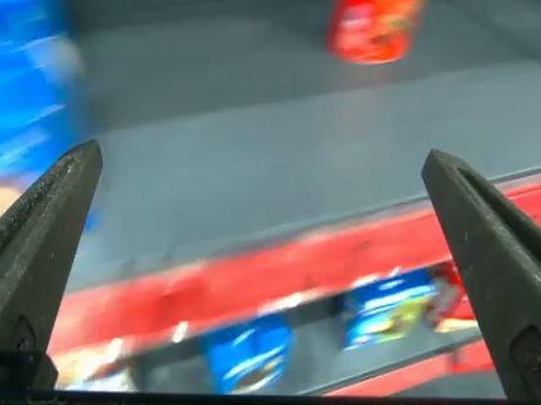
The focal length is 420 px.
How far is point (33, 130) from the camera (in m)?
0.20
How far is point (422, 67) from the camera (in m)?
0.38
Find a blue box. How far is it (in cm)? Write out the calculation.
Location: (247, 348)
Edges: (210, 368), (290, 344)
Apparent size = √((290 − 210)² + (368 − 344)²) = 84 px
Physical size ≈ 9.6 cm
Distance = focal length × physical size ÷ apparent size = 420 × 9.6 ÷ 84 = 48.0 cm
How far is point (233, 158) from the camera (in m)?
0.30
